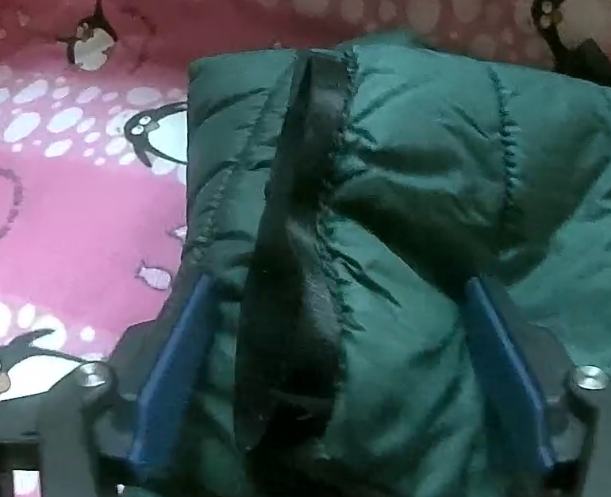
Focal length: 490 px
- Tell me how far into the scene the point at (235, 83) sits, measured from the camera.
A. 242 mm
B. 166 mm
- B
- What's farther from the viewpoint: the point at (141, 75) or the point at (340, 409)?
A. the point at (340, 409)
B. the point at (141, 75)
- B
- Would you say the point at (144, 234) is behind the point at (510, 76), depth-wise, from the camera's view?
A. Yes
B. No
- A
